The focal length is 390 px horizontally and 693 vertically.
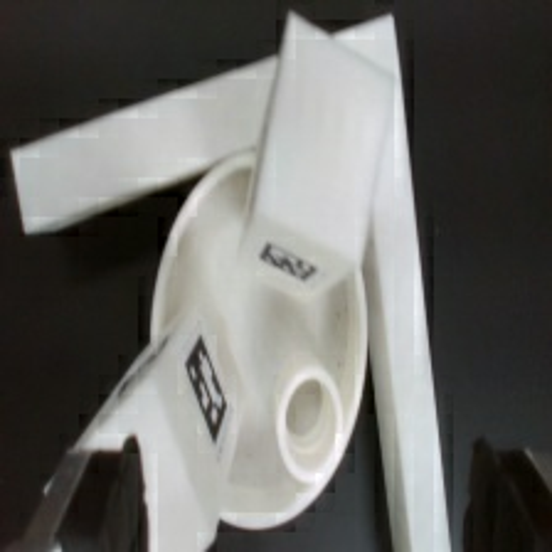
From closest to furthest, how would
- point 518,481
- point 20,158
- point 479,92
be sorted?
point 518,481 → point 20,158 → point 479,92

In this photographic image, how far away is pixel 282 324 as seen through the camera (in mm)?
205

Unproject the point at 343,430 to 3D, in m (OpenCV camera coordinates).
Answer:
(0.031, 0.044, 0.191)

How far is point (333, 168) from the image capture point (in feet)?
0.399

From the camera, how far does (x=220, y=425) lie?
0.500ft

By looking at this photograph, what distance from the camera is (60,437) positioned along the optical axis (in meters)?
0.200

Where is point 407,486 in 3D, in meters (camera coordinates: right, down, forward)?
(0.064, 0.060, 0.195)

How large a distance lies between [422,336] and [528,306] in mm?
86

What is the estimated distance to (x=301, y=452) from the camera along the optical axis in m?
0.200

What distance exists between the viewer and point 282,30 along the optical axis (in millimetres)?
204

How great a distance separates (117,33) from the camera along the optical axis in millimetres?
194

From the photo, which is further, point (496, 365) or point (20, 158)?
point (496, 365)

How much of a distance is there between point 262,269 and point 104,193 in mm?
71

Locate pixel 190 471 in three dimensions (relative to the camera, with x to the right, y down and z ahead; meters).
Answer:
(-0.028, 0.035, 0.122)

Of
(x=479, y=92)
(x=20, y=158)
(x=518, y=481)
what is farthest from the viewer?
(x=479, y=92)

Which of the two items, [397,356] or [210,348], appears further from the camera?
[397,356]

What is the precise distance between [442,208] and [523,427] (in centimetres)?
9.2

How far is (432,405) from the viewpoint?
0.637 ft

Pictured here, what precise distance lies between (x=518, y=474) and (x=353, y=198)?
2.50 inches

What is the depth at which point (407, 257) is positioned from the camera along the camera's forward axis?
189 millimetres

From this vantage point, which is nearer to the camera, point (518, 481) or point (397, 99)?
point (518, 481)

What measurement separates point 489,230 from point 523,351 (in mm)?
47

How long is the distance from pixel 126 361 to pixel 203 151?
0.252 feet
